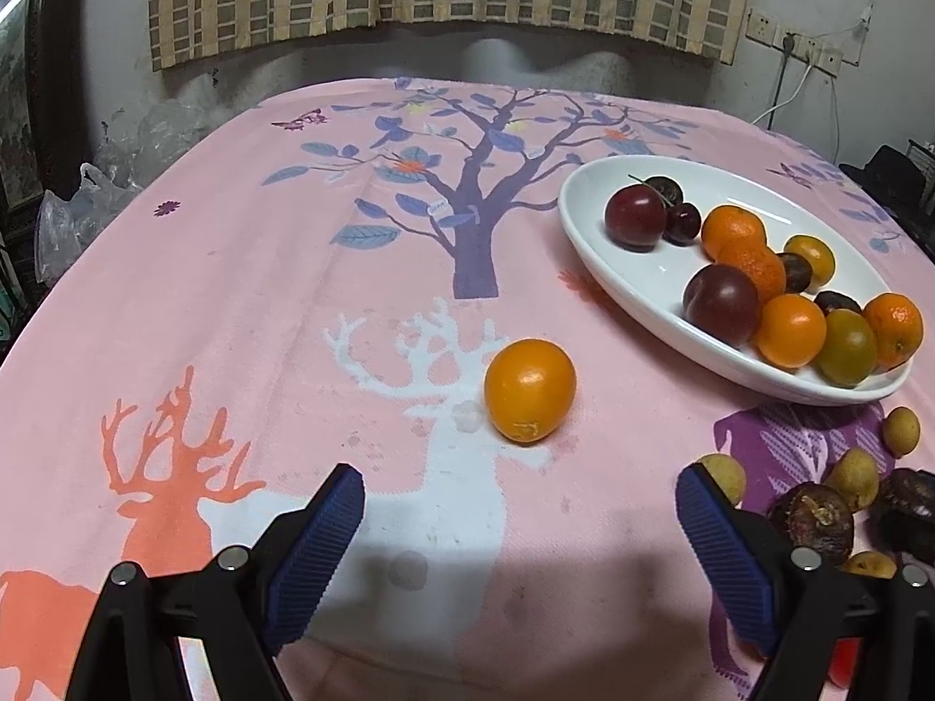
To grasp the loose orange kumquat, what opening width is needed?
The real width of the loose orange kumquat is roughly 3.4 centimetres.
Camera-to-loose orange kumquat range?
The range from the camera to the loose orange kumquat is 15.4 centimetres.
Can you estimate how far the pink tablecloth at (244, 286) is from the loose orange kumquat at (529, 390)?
As the crow flies, the loose orange kumquat to the pink tablecloth is 17.4 centimetres.
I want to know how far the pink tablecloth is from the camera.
The pink tablecloth sits 20.6 centimetres from the camera.
